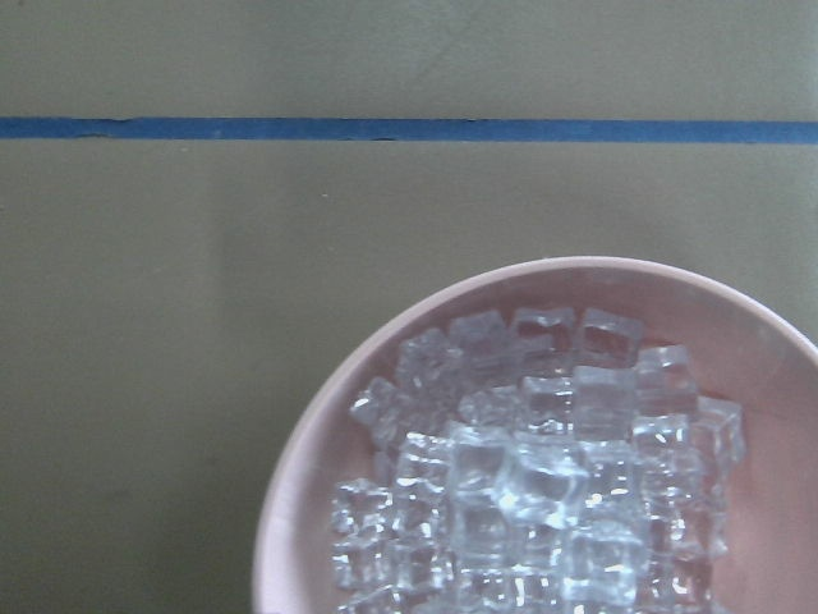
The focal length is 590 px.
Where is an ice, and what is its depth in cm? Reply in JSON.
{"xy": [609, 338], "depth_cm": 23.4}
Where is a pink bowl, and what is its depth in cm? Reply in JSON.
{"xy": [754, 361], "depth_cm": 20.6}
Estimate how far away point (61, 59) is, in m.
0.277
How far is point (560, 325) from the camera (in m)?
0.234
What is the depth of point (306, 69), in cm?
27.7
